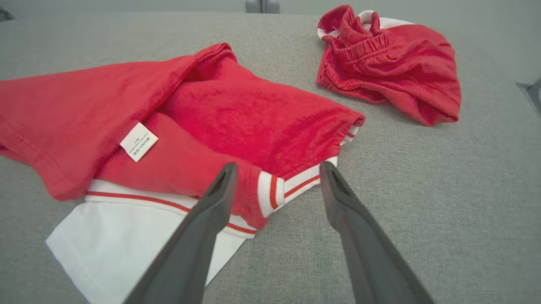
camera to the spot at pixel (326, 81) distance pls approximately 23.4 centimeters
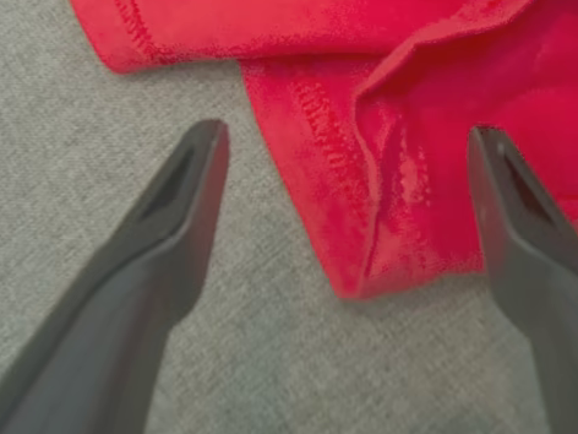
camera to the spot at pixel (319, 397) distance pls approximately 13.3 centimeters
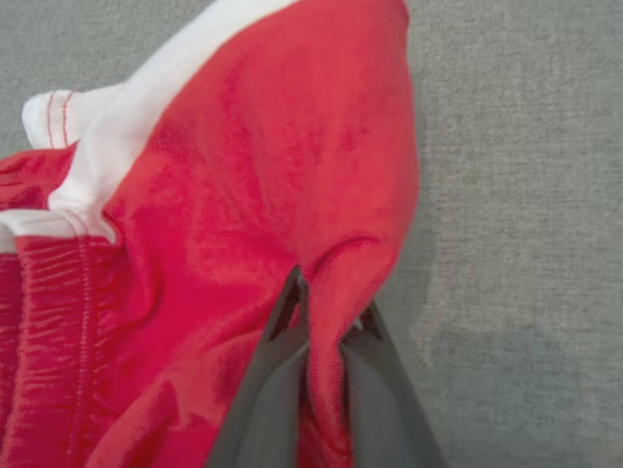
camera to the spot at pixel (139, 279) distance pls approximately 13.6 centimeters
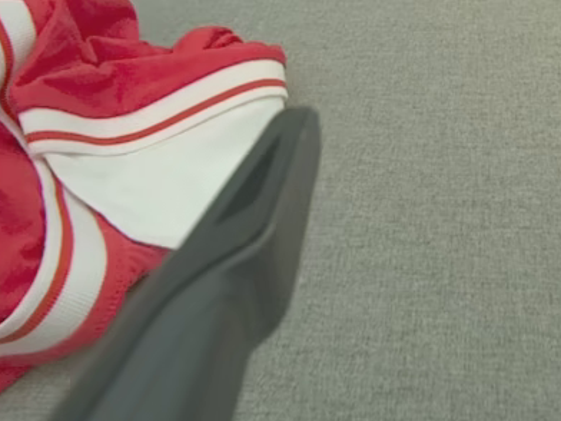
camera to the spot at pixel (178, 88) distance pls approximately 29.9 centimeters
